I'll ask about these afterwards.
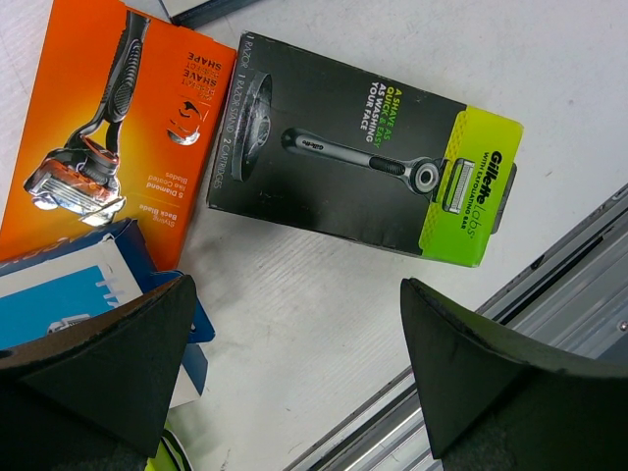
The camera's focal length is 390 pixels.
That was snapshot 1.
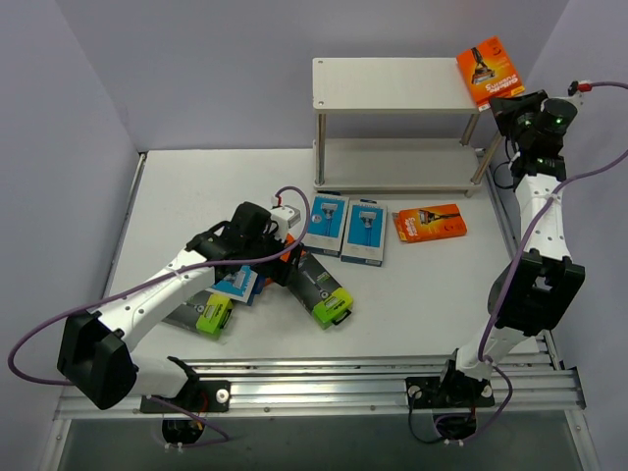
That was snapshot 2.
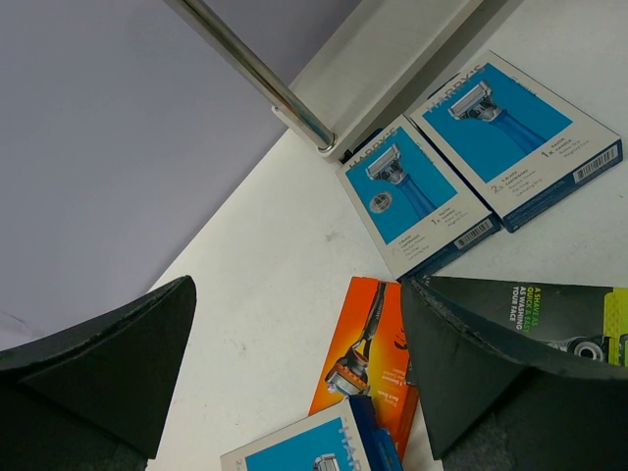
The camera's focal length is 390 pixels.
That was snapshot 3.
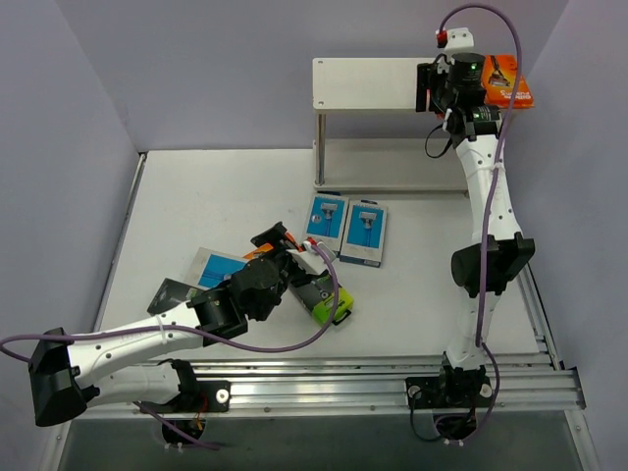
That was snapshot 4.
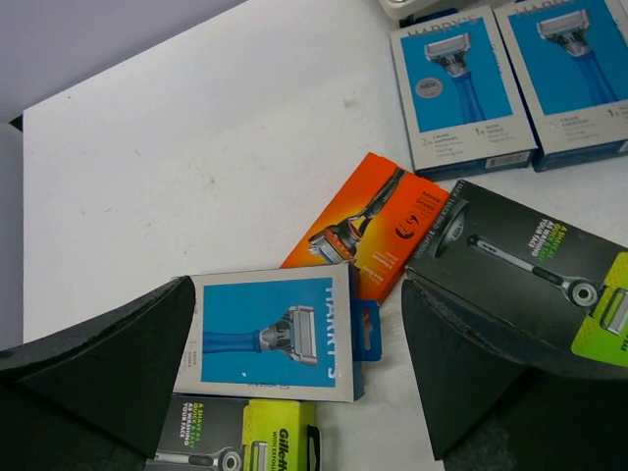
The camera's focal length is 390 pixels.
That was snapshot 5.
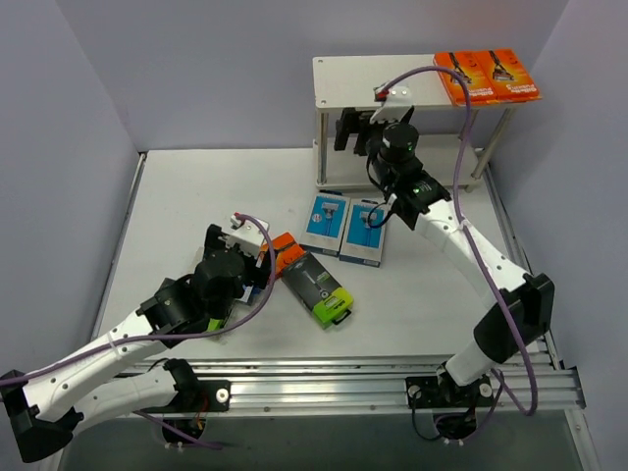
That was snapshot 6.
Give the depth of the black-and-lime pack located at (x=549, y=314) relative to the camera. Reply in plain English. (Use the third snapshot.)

Estimated at 275 millimeters.

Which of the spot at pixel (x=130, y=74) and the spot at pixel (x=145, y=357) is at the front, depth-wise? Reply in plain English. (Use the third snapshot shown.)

The closer one is the spot at pixel (x=145, y=357).

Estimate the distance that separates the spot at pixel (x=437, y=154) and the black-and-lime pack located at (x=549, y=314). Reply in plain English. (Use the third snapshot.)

Straight line: 209 millimeters.

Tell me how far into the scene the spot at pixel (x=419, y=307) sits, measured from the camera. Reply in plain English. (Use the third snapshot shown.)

It's about 124 millimeters away.

